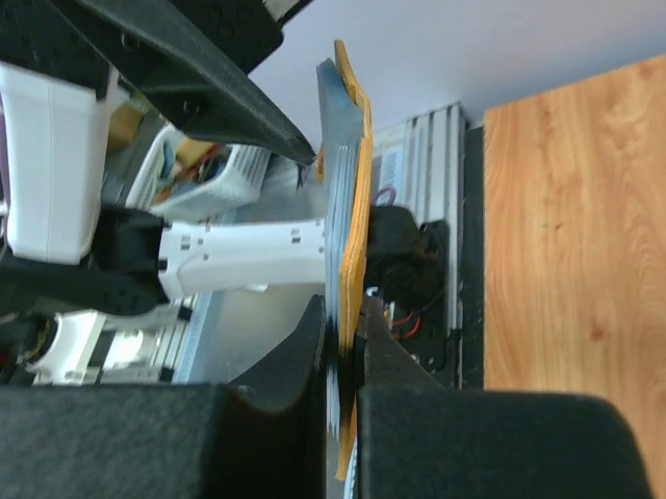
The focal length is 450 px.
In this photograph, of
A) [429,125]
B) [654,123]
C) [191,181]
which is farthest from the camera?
[191,181]

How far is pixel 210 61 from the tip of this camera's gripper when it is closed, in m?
0.086

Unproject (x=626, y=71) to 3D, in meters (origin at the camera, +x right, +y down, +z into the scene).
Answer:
(0.370, -0.225, 0.530)

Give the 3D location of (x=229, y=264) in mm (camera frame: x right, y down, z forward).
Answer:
(-97, 14, 434)

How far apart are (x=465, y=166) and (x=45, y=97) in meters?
0.508

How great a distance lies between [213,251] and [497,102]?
0.484 metres

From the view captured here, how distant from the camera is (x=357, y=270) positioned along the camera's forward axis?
0.105 meters

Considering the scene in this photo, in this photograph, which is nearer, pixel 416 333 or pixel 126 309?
pixel 126 309

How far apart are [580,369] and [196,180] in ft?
2.480

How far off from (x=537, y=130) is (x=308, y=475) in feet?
1.990

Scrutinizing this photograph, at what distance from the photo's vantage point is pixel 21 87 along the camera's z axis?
26.6 centimetres

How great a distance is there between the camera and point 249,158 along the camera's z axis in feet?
2.747

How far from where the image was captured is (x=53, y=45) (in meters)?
0.245

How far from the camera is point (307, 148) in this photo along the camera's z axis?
0.449ft

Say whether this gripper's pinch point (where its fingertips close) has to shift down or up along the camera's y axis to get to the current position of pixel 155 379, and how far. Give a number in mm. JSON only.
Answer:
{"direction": "down", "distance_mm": 197}

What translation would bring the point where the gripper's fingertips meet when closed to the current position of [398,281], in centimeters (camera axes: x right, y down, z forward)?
(6.2, 1.4, 30.9)

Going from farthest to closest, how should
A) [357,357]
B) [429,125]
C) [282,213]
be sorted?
1. [282,213]
2. [429,125]
3. [357,357]

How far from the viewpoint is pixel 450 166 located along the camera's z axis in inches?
24.90

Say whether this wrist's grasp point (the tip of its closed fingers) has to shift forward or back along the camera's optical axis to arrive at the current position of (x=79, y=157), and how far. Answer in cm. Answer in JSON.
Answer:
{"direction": "forward", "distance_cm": 16.5}

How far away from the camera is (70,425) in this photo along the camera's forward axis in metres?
0.034

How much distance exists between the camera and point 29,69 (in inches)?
10.09

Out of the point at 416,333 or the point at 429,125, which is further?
the point at 429,125

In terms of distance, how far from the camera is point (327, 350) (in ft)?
0.337

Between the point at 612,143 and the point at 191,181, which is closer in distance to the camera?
the point at 612,143

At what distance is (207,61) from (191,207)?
80.4 centimetres

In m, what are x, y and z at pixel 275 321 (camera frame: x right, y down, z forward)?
(-0.087, 0.111, 0.696)

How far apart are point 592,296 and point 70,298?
49.8 centimetres
